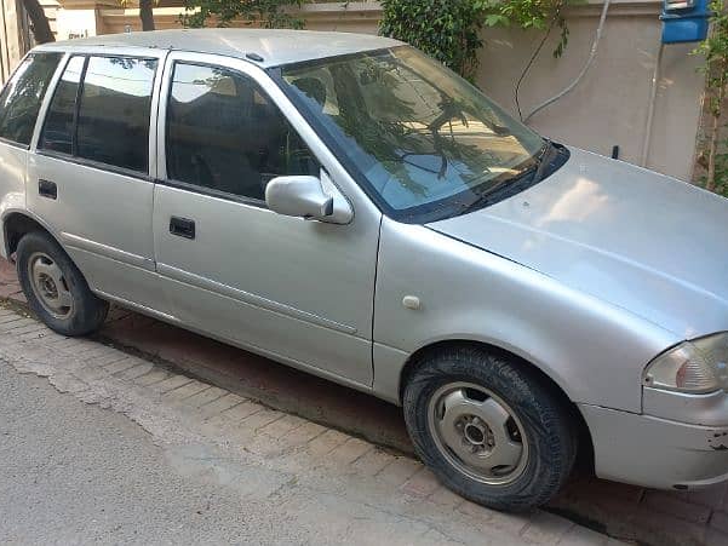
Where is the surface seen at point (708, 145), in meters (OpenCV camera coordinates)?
(2.55, -0.94, 5.54)

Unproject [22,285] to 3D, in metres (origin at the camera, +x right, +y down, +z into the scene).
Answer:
(-2.21, 0.08, 4.90)

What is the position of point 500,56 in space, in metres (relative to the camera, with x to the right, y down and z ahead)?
(1.17, -1.85, 6.41)

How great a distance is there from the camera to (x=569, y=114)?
6213 millimetres

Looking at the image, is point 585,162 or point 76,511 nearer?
point 76,511

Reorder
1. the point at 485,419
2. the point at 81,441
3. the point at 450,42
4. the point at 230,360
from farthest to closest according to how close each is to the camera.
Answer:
the point at 450,42 → the point at 230,360 → the point at 81,441 → the point at 485,419

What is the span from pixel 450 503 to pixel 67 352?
8.67ft

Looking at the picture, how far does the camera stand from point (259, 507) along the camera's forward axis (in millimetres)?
3142

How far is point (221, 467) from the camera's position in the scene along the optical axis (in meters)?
3.42

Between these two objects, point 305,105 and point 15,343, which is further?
point 15,343

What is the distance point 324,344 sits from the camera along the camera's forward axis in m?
3.40

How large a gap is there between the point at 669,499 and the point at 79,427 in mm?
2795

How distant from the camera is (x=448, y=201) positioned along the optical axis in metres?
3.23

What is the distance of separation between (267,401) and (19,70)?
2635 millimetres

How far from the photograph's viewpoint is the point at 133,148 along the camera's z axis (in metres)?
3.98

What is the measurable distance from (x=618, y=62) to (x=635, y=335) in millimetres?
3965

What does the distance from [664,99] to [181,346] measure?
158 inches

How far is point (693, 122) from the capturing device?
5.62m

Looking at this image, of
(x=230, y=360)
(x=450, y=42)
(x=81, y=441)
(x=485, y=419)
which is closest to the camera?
(x=485, y=419)

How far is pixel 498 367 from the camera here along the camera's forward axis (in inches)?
113

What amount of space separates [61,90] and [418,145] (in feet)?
7.28

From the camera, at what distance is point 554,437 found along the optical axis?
2.81 m

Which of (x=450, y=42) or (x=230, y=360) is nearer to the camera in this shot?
(x=230, y=360)
